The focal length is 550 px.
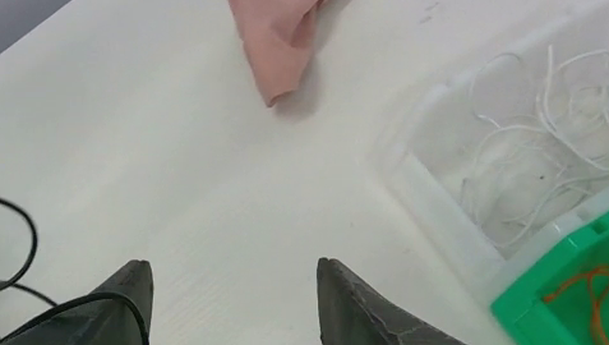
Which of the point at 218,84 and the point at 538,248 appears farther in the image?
the point at 218,84

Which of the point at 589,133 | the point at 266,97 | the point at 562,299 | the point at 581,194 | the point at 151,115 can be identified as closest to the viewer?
the point at 562,299

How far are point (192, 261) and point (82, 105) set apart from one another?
8.58 inches

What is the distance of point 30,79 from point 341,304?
0.551 m

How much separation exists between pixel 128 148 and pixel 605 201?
1.195ft

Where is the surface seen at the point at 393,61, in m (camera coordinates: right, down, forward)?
(0.072, -0.091, 0.479)

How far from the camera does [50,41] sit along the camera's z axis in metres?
0.584

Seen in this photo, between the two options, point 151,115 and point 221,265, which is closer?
point 221,265

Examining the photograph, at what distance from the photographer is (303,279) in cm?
39.3

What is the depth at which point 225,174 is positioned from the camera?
452 millimetres

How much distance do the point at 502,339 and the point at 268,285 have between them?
15.5cm

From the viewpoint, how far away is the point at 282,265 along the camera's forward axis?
0.401m

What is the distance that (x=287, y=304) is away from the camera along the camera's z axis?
38.5 cm

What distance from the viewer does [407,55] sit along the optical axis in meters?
0.480

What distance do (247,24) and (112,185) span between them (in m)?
0.179

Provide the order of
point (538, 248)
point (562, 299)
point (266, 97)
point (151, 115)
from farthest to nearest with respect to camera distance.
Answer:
point (151, 115), point (266, 97), point (562, 299), point (538, 248)

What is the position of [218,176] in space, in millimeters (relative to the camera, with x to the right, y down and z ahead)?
(-72, 4, 451)

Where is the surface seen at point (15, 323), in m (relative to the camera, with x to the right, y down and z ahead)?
(-0.234, 0.122, 0.415)

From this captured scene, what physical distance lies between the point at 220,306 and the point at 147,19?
32.8 centimetres

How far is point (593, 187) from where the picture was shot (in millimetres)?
380

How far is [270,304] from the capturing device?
1.270 feet

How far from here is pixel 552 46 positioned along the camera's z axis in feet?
1.227

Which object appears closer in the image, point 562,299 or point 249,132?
point 562,299
